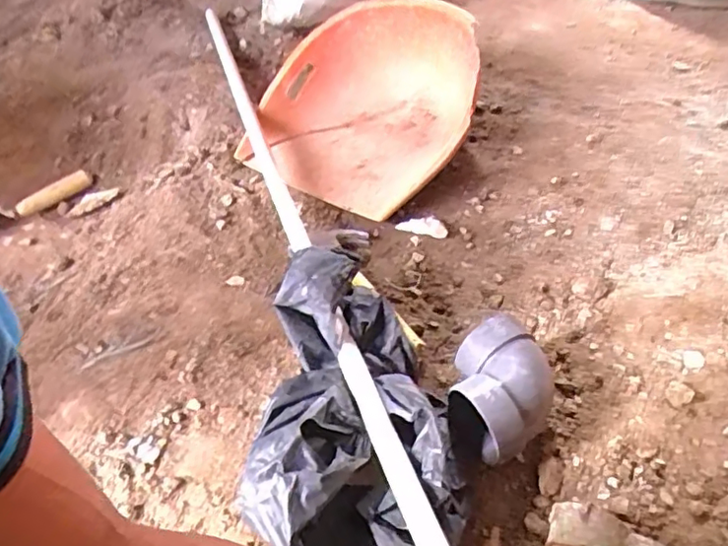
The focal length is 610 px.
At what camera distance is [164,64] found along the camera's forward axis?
1.551 metres

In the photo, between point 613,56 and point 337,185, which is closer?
point 337,185

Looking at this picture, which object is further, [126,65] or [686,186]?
[126,65]

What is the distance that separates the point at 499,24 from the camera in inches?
58.64

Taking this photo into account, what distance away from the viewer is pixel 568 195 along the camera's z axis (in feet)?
3.262

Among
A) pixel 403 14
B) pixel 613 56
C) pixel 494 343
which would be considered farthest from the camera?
pixel 613 56

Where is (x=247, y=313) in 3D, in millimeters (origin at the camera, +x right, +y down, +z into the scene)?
(-161, 57, 868)

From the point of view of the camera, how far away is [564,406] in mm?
716

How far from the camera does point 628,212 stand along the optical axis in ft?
3.107

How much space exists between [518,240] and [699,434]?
1.263 ft

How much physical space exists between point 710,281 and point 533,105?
0.540 meters

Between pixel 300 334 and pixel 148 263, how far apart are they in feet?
1.095

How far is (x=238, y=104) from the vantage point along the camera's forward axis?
1.249 m

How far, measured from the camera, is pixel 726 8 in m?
1.570

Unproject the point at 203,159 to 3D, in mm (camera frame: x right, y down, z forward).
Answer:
(-301, -215, 1184)

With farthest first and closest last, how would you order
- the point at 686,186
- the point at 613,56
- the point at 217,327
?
the point at 613,56
the point at 686,186
the point at 217,327

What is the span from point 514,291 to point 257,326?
14.48 inches

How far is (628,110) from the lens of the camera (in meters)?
1.163

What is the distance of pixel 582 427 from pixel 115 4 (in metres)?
1.817

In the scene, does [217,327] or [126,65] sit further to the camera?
[126,65]

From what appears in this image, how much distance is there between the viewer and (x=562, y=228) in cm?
94.3

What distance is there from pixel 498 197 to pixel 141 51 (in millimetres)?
1058

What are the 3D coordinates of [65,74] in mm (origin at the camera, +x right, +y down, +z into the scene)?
(-735, -491, 1579)
